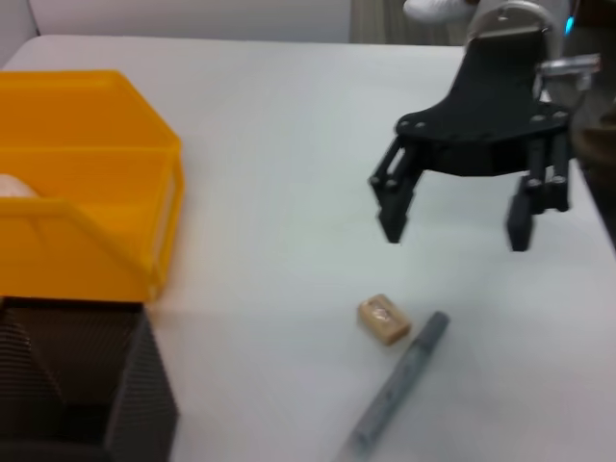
the eraser at (x=384, y=320) width across (inches) ... 1.0
the art knife at (x=395, y=386) distance to camera (inches) ... 14.4
foreground pick, the pen holder at (x=78, y=386) vs the trash can at (x=88, y=192) ... pen holder
physical length of the eraser at (x=384, y=320) (inches) ... 1.4
